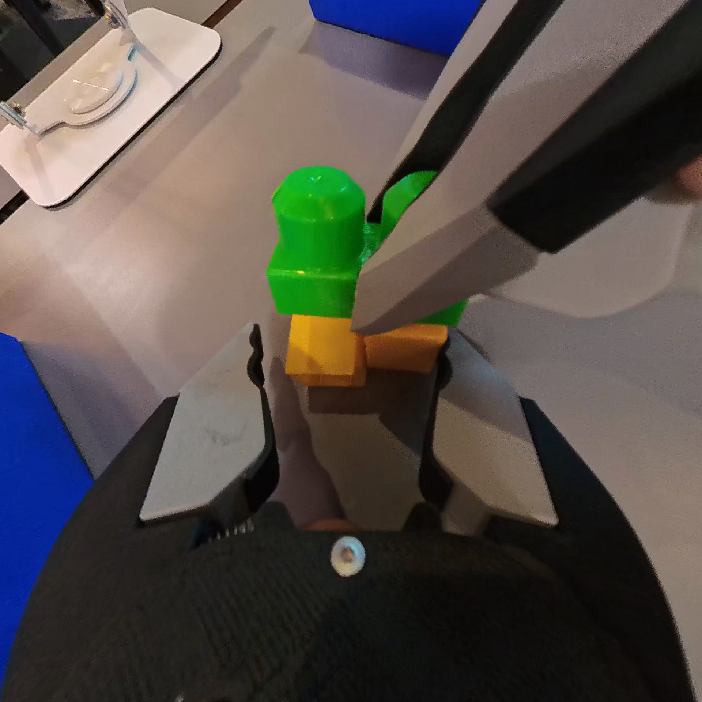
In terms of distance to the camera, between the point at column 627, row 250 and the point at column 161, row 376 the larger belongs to the point at column 161, row 376.
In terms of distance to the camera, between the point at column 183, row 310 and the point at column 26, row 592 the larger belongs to the point at column 183, row 310.
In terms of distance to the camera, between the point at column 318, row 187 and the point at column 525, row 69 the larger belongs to the point at column 318, row 187.
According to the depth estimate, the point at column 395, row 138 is 198 mm from the camera.
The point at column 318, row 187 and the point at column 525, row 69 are 49 mm apart.
